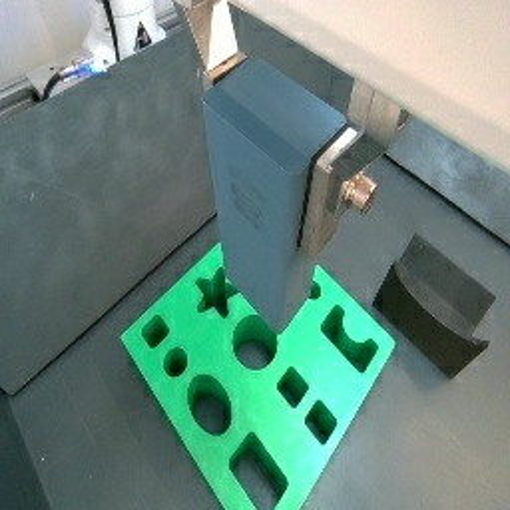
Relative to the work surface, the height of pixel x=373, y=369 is 5.0 centimeters.
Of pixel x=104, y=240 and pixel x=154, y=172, pixel x=104, y=240 is lower.
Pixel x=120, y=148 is 12.9 centimeters above the work surface.
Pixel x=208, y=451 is 5.0 centimeters above the work surface.
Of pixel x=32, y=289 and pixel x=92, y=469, pixel x=92, y=469 is lower.
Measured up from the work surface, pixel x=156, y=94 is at 15.6 centimeters.
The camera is 38.8 centimeters above the work surface.
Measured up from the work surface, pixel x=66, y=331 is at 1.7 centimeters.
